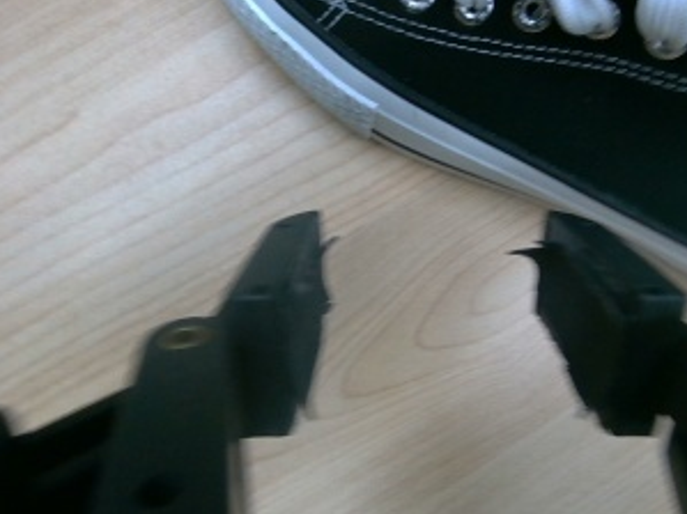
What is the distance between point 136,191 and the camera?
0.581 feet

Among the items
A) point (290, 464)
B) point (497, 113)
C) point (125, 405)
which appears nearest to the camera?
point (125, 405)

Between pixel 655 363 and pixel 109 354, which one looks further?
pixel 109 354

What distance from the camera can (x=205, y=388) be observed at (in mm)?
67

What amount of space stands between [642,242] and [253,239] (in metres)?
0.130

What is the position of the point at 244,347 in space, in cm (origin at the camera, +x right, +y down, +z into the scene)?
(-1.5, 1.4, 8.1)

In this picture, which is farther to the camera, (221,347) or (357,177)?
(357,177)

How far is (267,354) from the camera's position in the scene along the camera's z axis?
8.2 centimetres

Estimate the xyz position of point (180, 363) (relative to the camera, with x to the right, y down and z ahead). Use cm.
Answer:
(-2.2, 1.5, 7.2)

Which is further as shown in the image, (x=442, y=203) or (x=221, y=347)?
(x=442, y=203)

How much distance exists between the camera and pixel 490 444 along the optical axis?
0.166 m

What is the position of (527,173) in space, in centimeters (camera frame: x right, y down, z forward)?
(5.7, -2.6, 15.0)

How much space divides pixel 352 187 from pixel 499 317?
68 millimetres

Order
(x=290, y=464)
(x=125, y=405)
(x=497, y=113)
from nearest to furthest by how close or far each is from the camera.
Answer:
(x=125, y=405) < (x=497, y=113) < (x=290, y=464)

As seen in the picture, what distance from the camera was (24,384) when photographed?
0.177m

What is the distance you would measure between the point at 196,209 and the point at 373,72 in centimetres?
7.5

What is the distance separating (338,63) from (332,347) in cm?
9.1

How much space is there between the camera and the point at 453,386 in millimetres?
168

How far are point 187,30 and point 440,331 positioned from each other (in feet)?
0.445

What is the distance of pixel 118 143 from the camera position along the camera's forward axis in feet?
0.585

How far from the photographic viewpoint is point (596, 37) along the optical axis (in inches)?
5.50

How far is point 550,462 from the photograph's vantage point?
0.541 feet
